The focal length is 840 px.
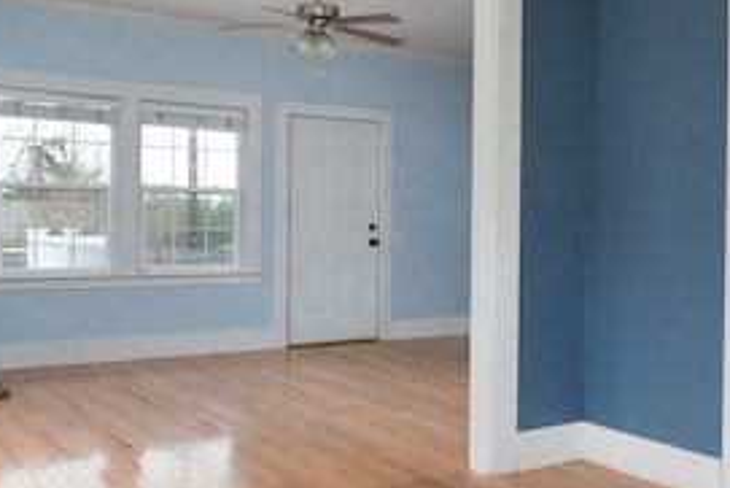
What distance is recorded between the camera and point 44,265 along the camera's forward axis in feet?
22.2

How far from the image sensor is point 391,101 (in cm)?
812

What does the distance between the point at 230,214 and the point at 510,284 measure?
4.06 meters

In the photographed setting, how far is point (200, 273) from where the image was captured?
7.29m

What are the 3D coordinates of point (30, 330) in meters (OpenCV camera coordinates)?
(-2.52, 0.65, 6.65)

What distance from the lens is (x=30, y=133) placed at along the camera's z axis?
21.9 feet

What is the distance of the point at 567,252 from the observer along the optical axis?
406 centimetres

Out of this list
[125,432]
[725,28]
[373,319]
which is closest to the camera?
[725,28]

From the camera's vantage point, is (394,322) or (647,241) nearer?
(647,241)

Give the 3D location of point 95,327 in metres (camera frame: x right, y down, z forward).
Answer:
(-2.12, 0.66, 6.89)

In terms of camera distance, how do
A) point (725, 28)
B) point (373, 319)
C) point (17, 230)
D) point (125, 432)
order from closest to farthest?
point (725, 28)
point (125, 432)
point (17, 230)
point (373, 319)

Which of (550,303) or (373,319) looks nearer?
(550,303)

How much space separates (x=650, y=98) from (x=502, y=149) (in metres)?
0.73

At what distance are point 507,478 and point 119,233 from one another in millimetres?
4256

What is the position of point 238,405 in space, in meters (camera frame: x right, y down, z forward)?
(-0.77, 1.00, 5.33)

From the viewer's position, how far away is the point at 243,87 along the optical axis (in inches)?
291

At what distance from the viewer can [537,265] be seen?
397 centimetres

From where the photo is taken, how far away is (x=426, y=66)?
27.3 ft

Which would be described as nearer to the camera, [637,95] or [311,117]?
[637,95]

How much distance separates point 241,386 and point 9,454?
73.5 inches

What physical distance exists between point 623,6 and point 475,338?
68.7 inches

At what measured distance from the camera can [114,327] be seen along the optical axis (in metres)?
6.96

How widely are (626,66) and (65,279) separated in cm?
468
